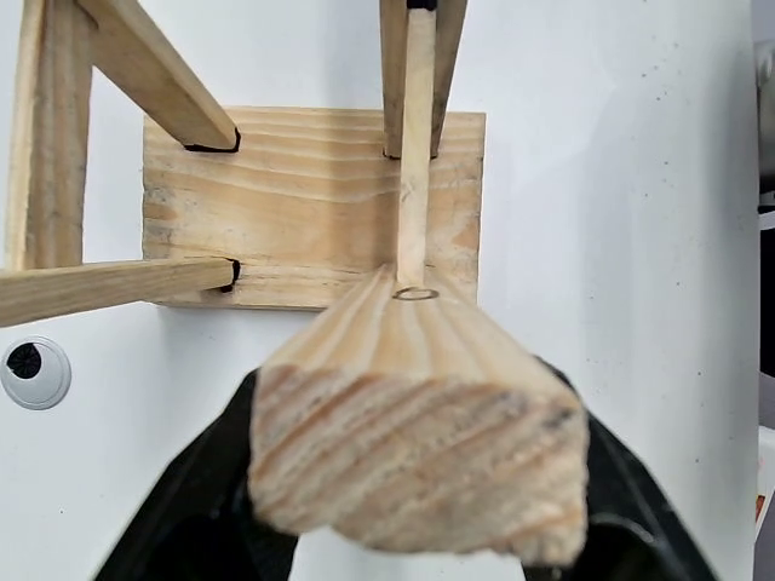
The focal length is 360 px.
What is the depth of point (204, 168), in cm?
23.0
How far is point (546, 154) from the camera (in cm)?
26.7
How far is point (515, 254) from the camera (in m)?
0.271
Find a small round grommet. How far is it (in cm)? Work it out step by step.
Pixel: (27, 369)
Endpoints: (35, 337), (35, 409)
Size in the image = 409 - 337 = 72 px
True size ≈ 5.7 cm
Depth = focal length * true size / size in the image = 360 * 5.7 / 72 = 28.5 cm
